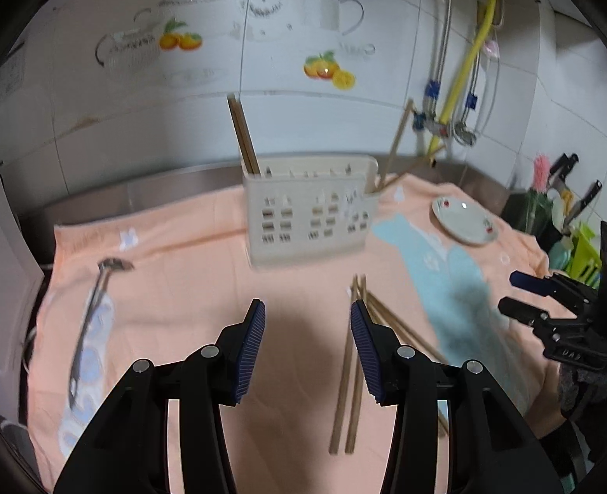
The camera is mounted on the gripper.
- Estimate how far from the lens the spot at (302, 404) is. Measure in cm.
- approximately 20.3 centimetres
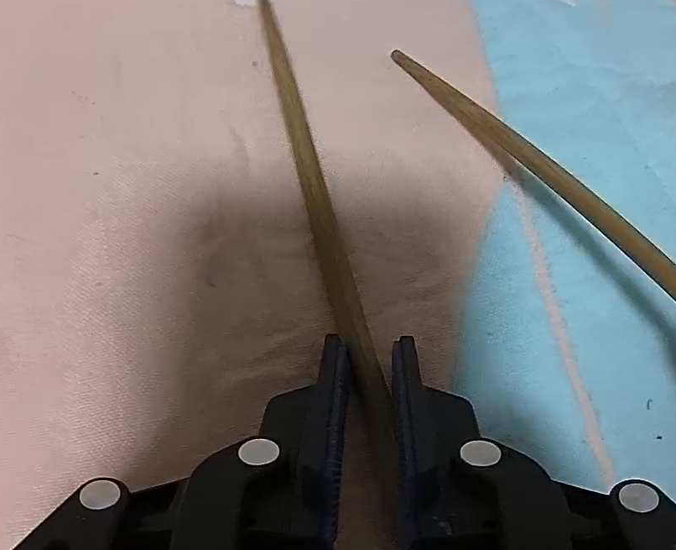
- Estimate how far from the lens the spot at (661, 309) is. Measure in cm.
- approximately 14.9 centimetres
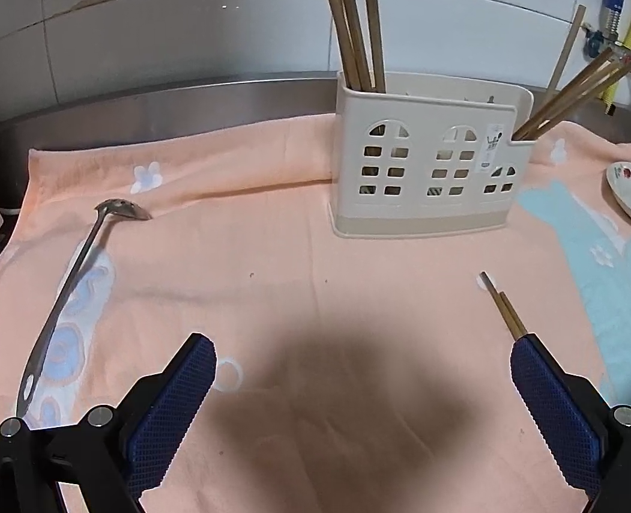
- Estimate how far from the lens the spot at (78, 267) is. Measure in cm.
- approximately 28.6 centimetres
